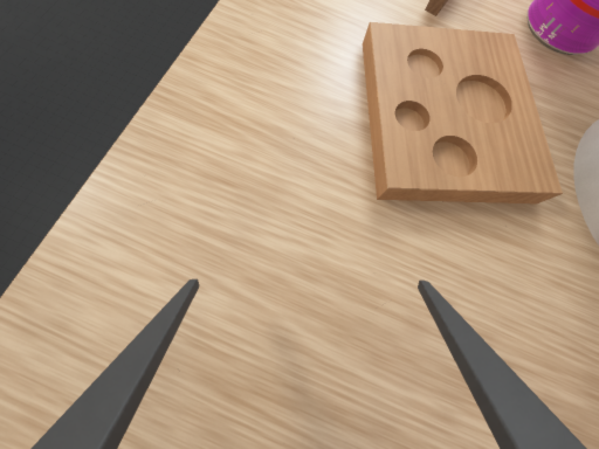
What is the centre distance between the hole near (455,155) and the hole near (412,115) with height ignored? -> 37mm
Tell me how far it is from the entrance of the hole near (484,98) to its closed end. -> 5mm
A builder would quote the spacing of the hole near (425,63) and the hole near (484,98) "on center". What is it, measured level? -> 47mm
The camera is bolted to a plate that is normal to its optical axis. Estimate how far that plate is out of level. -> 17 degrees
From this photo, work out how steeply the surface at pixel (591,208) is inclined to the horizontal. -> 84 degrees
